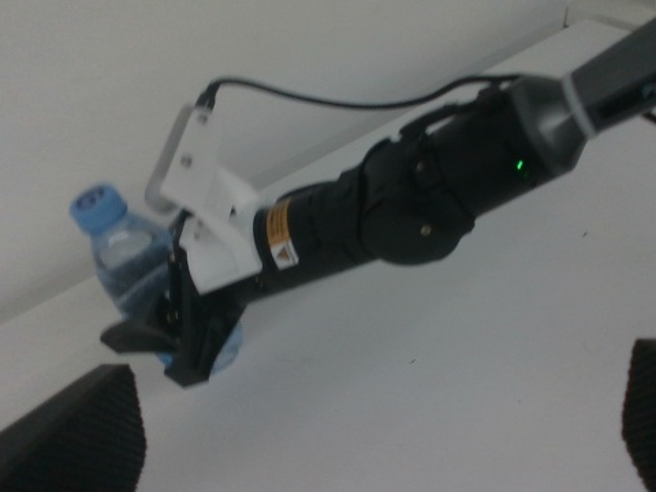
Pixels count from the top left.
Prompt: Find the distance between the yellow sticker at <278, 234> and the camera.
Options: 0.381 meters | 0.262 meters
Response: 0.381 meters

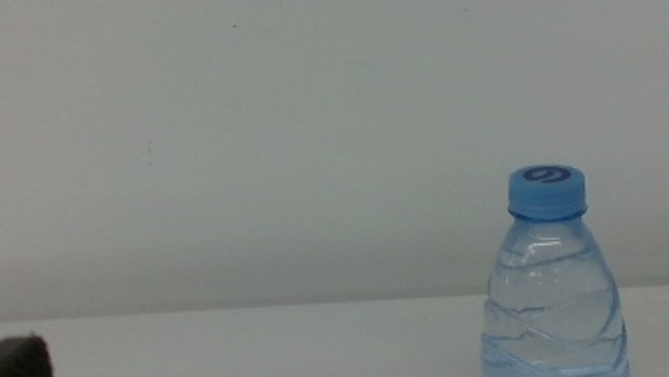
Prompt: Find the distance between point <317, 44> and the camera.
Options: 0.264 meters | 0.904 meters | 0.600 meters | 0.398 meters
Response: 0.600 meters

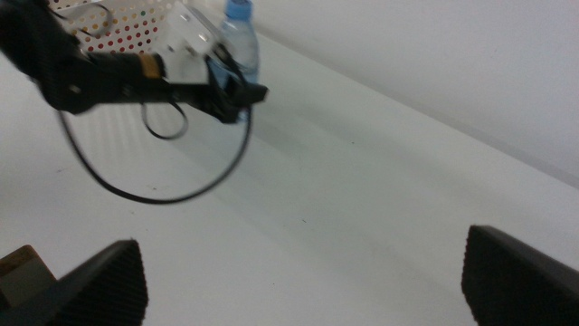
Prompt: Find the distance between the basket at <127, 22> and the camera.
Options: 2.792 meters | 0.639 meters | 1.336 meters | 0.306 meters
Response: 0.639 meters

